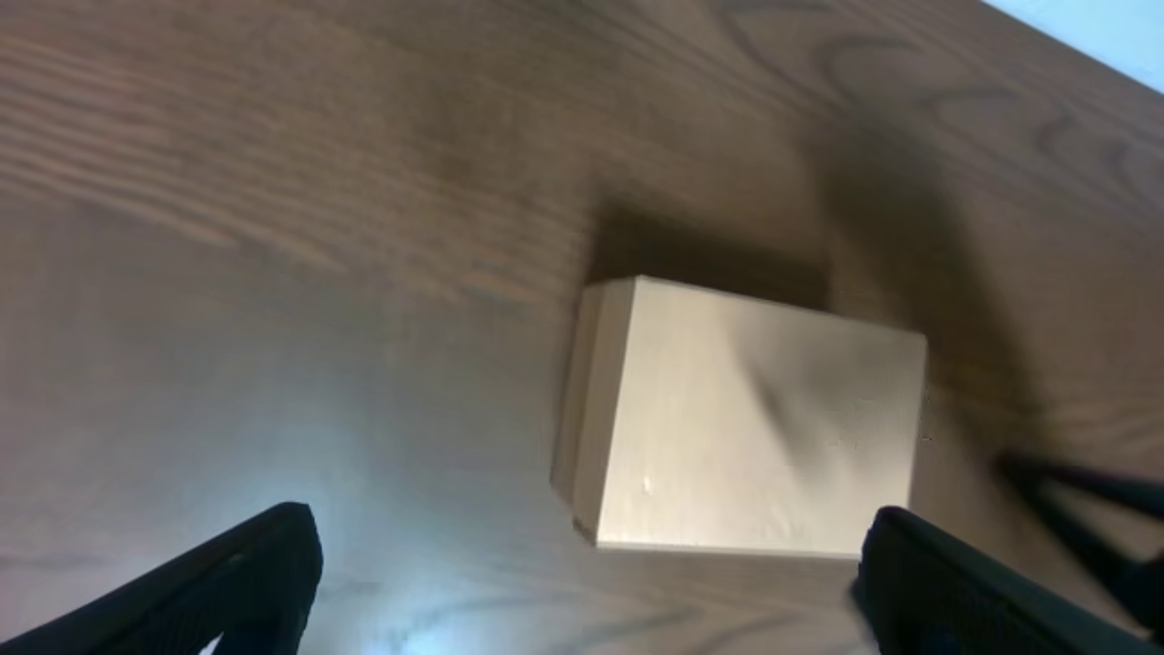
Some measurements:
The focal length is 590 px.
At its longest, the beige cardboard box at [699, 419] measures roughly 211 mm.
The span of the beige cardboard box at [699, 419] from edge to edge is 136 mm.
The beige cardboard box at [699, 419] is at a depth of 307 mm.
